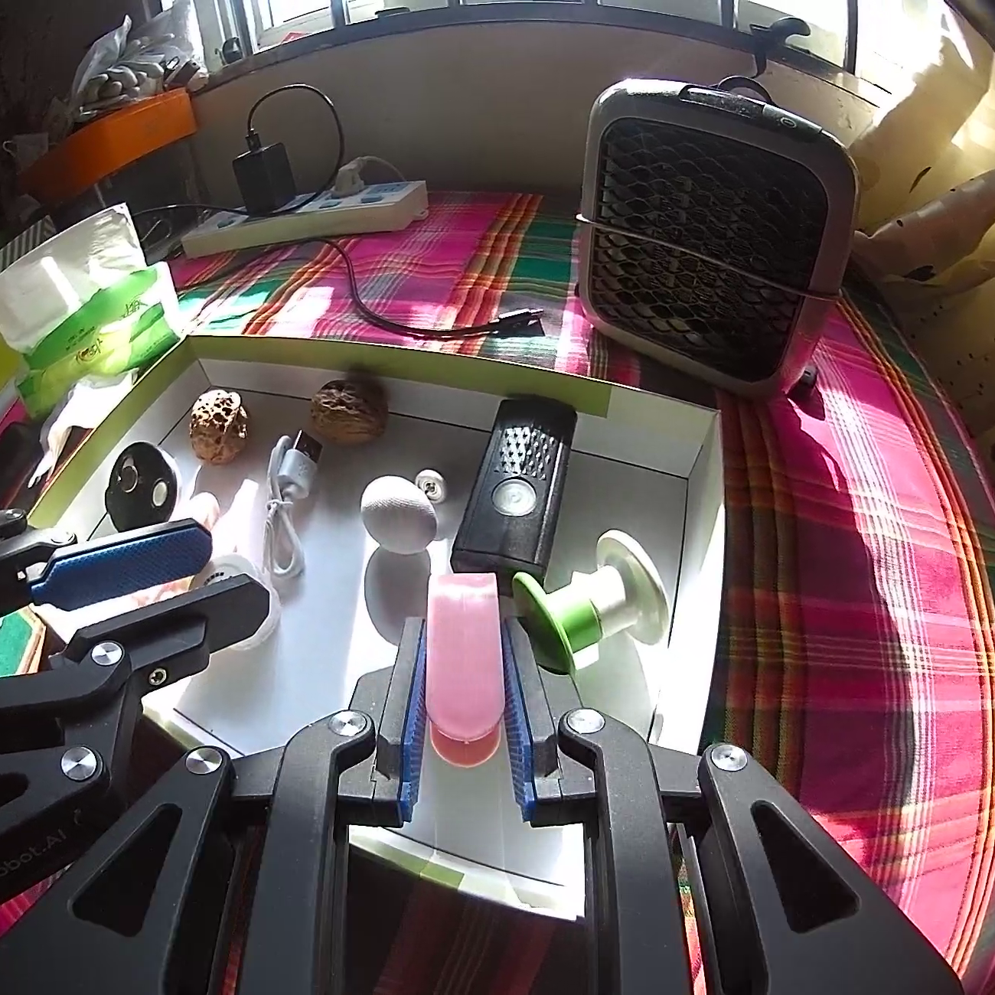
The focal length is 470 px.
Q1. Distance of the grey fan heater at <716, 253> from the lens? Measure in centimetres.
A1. about 14.1 cm

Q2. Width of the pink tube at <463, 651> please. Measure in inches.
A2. about 0.7 in

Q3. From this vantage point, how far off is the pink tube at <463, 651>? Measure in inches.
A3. about 4.0 in

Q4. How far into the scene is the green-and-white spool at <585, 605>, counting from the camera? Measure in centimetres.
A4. about 10.9 cm

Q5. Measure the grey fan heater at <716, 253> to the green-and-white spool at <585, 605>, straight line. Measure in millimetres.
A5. about 143 mm

